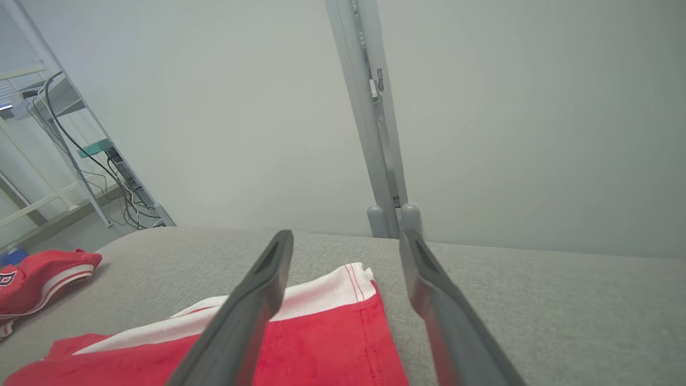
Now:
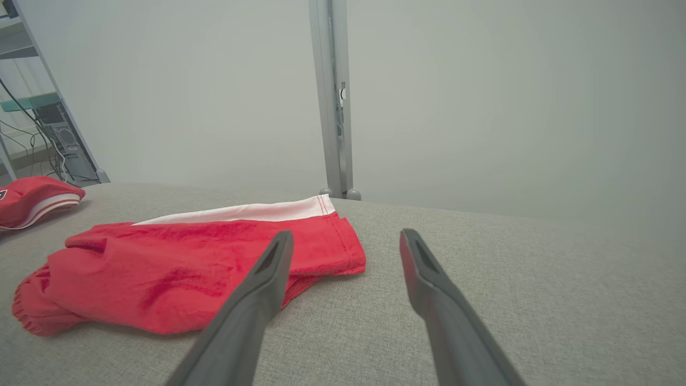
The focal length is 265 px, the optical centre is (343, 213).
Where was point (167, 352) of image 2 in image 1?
out of view
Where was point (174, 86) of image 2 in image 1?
[197, 112]
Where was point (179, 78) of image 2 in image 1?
[199, 102]
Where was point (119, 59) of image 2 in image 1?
[144, 95]
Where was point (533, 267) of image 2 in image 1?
out of view
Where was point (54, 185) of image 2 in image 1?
[59, 260]
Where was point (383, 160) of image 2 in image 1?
[446, 161]
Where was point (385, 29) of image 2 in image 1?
out of view
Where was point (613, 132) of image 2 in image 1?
out of view
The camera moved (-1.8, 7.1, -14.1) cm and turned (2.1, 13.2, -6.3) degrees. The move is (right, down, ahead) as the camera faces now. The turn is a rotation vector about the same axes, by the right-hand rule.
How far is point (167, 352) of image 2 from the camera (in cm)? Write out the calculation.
In image 1: out of view, so can't triangulate
Depth by eye: about 19.4 cm
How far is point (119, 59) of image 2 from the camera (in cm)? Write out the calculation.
In image 1: (144, 95)
Lens distortion: too large to triangulate
Depth by eye: about 72.0 cm
